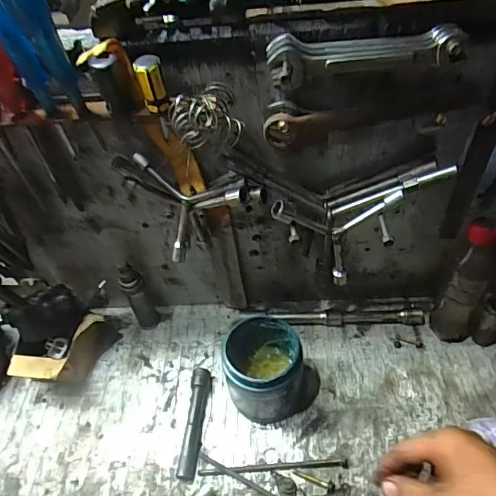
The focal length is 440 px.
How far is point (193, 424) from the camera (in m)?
0.52
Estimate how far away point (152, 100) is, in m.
0.37
